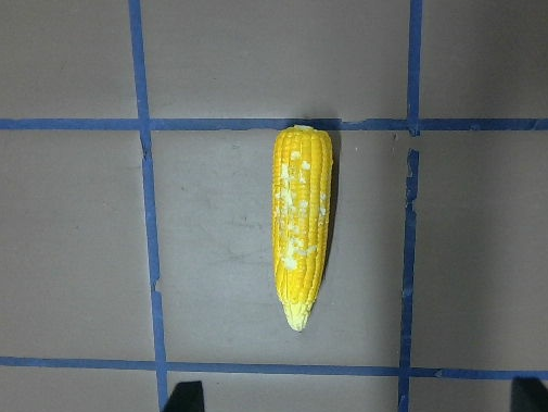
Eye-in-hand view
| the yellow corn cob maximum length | 18.6 cm |
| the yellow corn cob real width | 4.7 cm |
